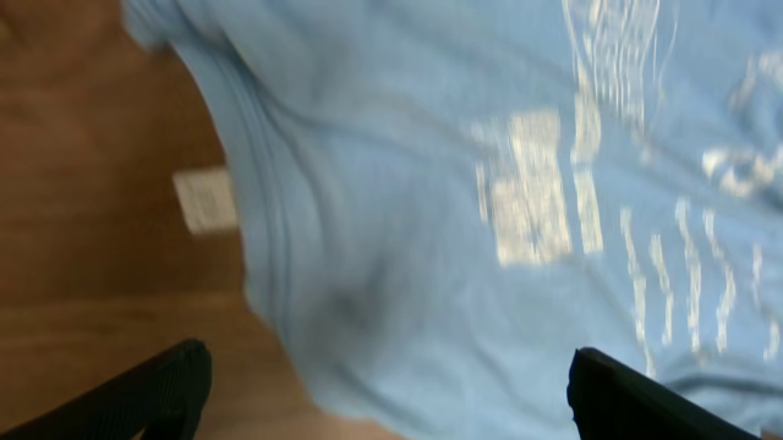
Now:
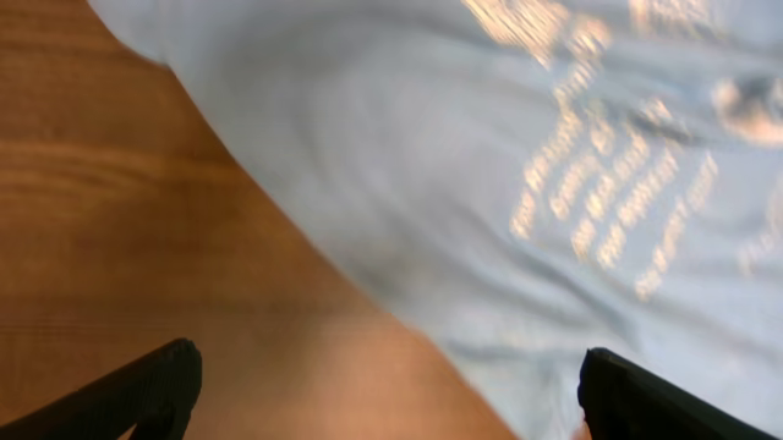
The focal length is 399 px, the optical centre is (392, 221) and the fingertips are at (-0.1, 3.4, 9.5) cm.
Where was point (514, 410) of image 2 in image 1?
out of view
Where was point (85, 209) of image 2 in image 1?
[99, 356]
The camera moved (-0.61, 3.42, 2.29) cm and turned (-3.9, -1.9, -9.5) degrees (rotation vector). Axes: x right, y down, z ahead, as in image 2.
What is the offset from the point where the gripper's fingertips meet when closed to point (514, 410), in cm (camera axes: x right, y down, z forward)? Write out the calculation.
In image 1: out of view, so can't triangulate
Depth by eye ≈ 24.3 cm
Right of the camera = (x − centre x) × depth / focal length = (514 − 392) × 24.3 / 399 = 7.4 cm
Down from the camera = (y − centre y) × depth / focal length = (410 − 221) × 24.3 / 399 = 11.5 cm
Offset = (right, down, depth) − fingertips = (7.4, 11.5, 24.3) − (-0.1, 3.4, 9.5) = (7.5, 8.1, 14.8) cm
Between the fingers? no
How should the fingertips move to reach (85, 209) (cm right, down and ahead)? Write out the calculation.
In image 1: (99, 356)
Lens distortion: small
Corrected for the turn = (99, 356) rotated by (3.9, 1.9, 9.5) degrees = (108, 277)
Parallax in y = 277 − 209 = 68 px
Pixels from centre = 277 − 221 = 56 px
Depth = (focal length × move down − pixels from centre × move ahead) / parallax = (399 × 3.42 − 56 × 2.29) / 68 = (1364.58 − 128.24) / 68 = 1236.34 / 68 = 18.2 cm
Right of the camera ≈ -14.2 cm
Down from the camera ≈ -0.5 cm
Offset = (right, down, depth) − fingertips = (-14.2, -0.5, 18.2) − (-0.1, 3.4, 9.5) = (-14.1, -3.9, 8.7) cm
Between the fingers? no
